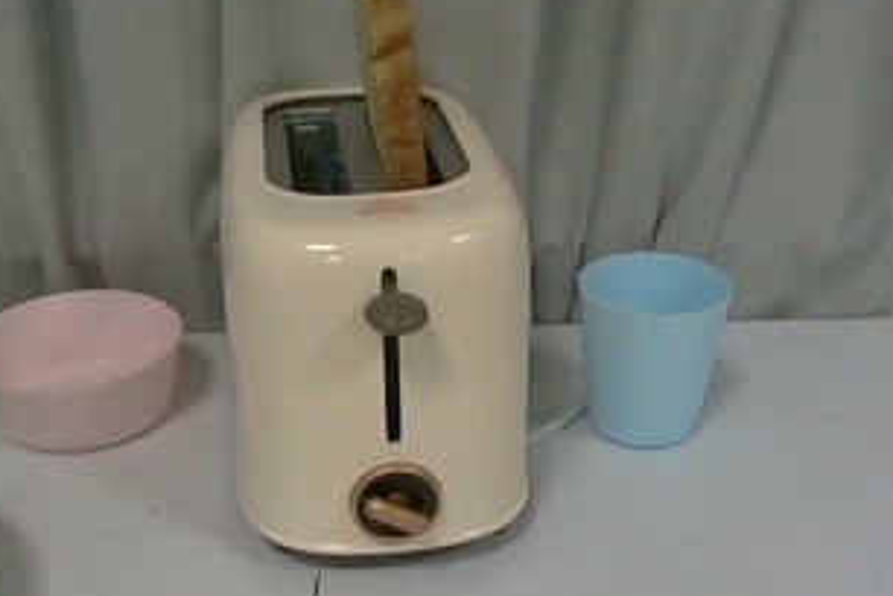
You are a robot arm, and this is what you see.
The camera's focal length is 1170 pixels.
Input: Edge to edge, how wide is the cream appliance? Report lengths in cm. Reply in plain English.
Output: Around 12.1 centimeters across.
